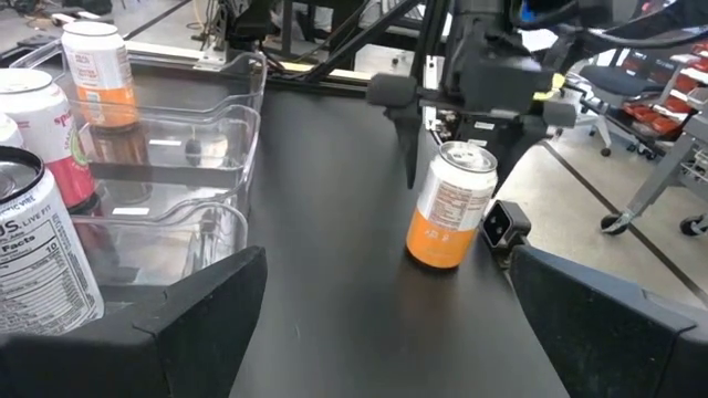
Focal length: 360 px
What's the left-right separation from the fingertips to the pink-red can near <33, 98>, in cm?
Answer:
27.7 cm to the left
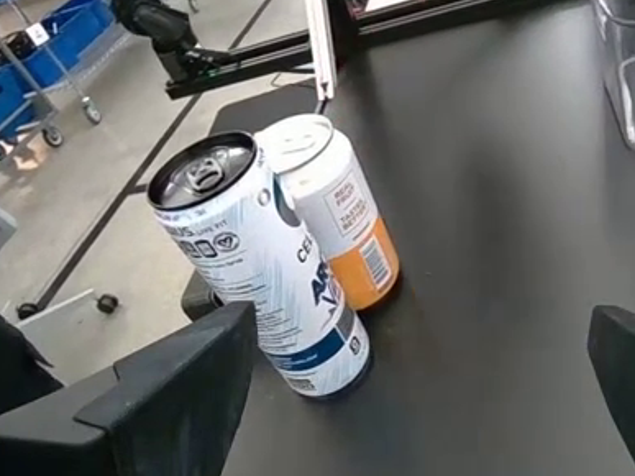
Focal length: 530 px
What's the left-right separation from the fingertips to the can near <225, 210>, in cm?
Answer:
7.6 cm to the left
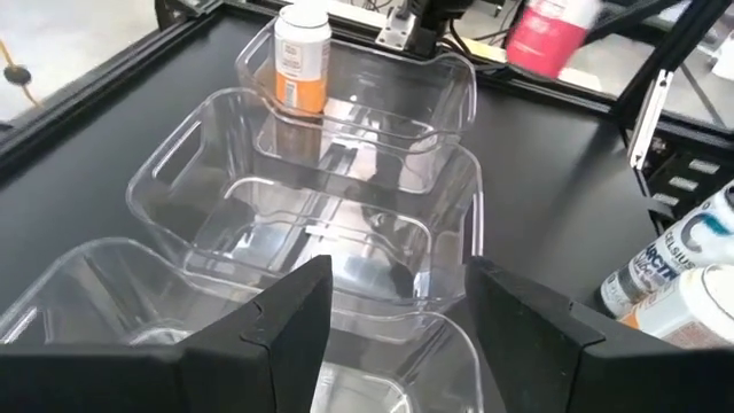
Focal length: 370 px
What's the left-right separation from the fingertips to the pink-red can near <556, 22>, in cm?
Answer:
16.5 cm to the right
